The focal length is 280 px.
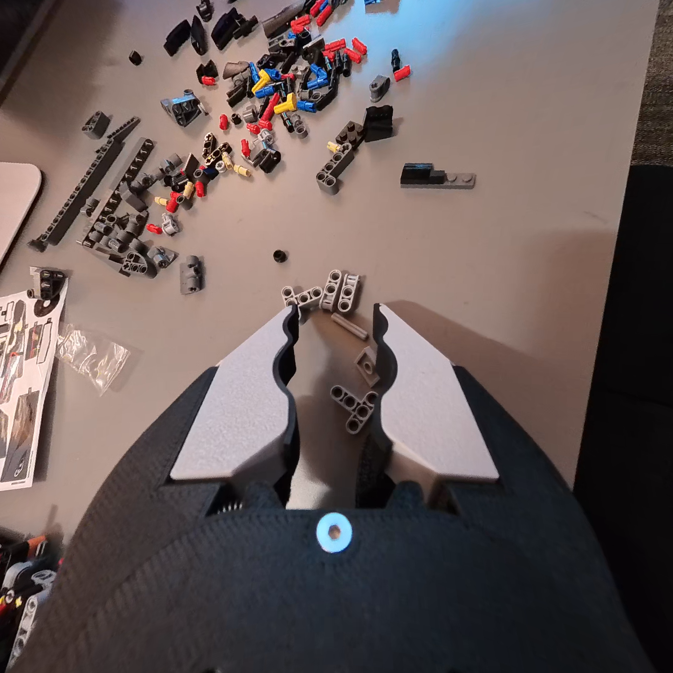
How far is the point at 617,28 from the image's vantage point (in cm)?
16.1

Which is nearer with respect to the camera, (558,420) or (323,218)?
(558,420)

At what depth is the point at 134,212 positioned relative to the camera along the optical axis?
22.4cm

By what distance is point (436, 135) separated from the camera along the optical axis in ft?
0.569

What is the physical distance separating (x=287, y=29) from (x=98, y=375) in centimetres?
30.2

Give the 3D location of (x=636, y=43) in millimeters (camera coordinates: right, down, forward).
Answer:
(165, -161, 156)

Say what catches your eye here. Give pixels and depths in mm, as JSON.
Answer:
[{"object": "grey axle", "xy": [348, 326], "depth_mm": 153}, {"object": "black-and-grey plate assembly", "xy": [435, 177], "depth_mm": 158}, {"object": "T-shaped grey beam", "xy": [355, 408], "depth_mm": 142}, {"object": "small grey plate", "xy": [367, 366], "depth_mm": 147}, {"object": "grey table", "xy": [473, 255], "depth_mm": 151}, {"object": "instruction sheet", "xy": [21, 382], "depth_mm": 205}]

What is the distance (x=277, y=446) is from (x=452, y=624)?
1.74 inches

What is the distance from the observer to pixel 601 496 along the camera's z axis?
11.5cm

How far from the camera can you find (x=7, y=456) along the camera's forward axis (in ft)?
0.622

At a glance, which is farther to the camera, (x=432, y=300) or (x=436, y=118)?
(x=436, y=118)

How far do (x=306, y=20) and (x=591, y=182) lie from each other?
0.795 ft

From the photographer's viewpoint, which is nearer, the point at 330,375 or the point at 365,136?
the point at 330,375

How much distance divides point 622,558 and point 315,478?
0.127 metres

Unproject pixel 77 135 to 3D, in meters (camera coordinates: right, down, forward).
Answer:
(-0.245, -0.190, 0.267)

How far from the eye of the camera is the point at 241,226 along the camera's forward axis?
0.193 metres

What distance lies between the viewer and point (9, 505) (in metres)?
0.184

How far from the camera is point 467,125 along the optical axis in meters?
0.170
